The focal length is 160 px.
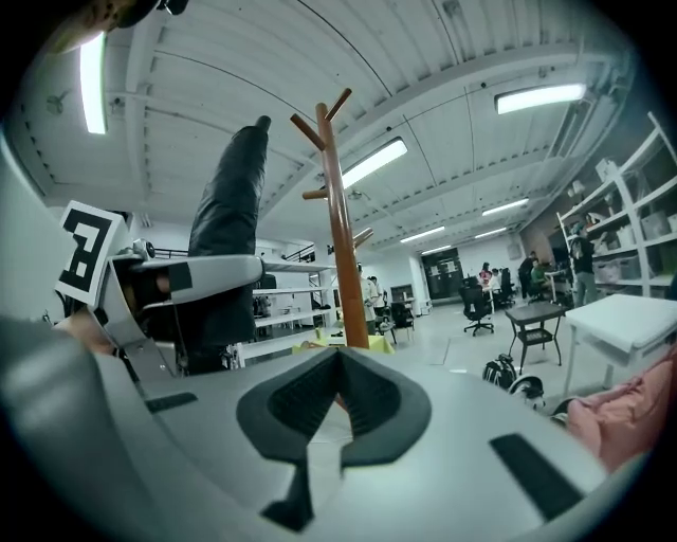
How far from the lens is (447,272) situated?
4.728 metres

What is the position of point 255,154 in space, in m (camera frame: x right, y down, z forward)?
(-0.098, -0.136, 0.149)

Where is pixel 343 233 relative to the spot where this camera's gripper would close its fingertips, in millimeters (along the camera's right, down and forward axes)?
(12, -104, 112)

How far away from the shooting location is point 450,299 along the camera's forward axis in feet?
16.060

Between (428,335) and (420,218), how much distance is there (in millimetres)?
2669

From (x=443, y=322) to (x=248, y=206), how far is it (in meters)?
4.687

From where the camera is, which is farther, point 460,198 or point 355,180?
point 460,198

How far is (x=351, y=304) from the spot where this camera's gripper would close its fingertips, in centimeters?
9.9

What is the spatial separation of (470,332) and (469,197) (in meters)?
2.762

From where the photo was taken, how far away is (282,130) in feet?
4.068

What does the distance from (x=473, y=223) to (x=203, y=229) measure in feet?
18.734

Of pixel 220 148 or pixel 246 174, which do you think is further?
pixel 220 148

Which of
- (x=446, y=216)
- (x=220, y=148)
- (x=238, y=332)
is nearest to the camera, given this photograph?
(x=238, y=332)

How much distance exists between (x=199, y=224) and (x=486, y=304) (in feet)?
12.712

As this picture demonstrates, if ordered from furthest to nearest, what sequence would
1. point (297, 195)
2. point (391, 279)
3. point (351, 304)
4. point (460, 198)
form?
1. point (391, 279)
2. point (460, 198)
3. point (297, 195)
4. point (351, 304)

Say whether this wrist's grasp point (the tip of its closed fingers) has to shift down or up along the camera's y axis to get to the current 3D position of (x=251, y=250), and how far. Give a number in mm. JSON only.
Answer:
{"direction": "up", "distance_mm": 73}

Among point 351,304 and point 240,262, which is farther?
point 351,304

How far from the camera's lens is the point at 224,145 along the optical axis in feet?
4.020

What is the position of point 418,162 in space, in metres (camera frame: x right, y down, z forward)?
(1.077, -1.476, 1.812)

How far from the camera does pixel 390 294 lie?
16.622 ft

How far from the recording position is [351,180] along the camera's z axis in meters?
1.641

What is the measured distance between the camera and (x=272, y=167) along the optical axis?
1696 mm

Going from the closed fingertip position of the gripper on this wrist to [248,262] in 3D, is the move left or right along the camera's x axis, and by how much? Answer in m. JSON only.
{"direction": "left", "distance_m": 0.068}

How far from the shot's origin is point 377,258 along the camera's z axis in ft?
17.231

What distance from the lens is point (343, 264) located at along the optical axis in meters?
0.212

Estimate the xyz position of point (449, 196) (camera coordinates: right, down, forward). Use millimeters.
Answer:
(2150, -1453, 2615)

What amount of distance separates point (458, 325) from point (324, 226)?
3.873 meters
